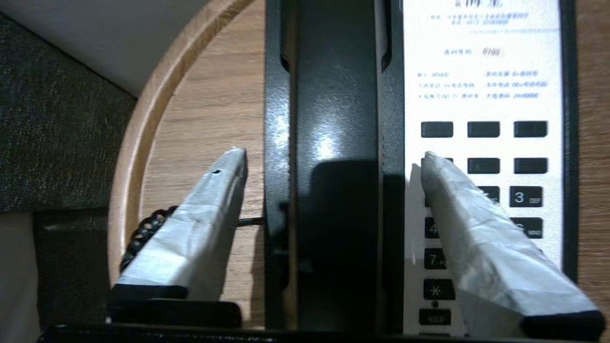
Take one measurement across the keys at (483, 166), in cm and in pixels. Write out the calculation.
Physical span ≈ 1.5 cm
Opposite edges: (467, 166), (499, 166)
Span in the image = 499 - 467 = 32 px
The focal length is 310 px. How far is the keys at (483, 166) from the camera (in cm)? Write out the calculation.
Depth = focal length · physical span / span in the image = 310 · 1.5 / 32 = 14.5 cm
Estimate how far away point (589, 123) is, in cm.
18.9
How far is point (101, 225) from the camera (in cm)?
59.7
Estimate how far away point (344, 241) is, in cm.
8.8
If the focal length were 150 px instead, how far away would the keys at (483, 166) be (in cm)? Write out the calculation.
Depth = focal length · physical span / span in the image = 150 · 1.5 / 32 = 7.0 cm
